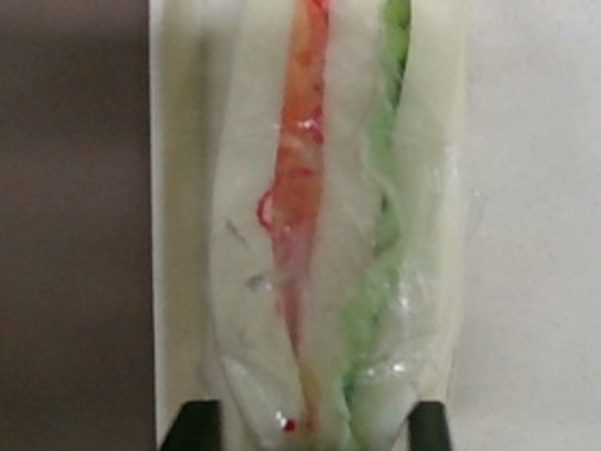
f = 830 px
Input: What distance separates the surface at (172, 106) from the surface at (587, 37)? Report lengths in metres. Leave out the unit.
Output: 0.113
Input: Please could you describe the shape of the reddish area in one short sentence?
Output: It is a long strip that narrows towards the bottom.
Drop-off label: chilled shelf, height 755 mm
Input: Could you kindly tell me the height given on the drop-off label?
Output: 755 mm
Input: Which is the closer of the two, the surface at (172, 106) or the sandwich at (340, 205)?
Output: sandwich at (340, 205)
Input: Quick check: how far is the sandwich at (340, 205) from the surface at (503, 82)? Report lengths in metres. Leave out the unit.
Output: 0.087
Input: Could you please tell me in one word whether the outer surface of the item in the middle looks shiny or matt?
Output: Shiny
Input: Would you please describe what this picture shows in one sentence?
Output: A sandwich with red-orange and green fillings, wrapped in clear film, is seen close up against pale and brown surfaces, with two dark gripper tips at the bottom edge.
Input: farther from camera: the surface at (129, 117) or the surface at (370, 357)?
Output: surface at (129, 117)
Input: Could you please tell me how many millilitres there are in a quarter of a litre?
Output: 250 millilitres
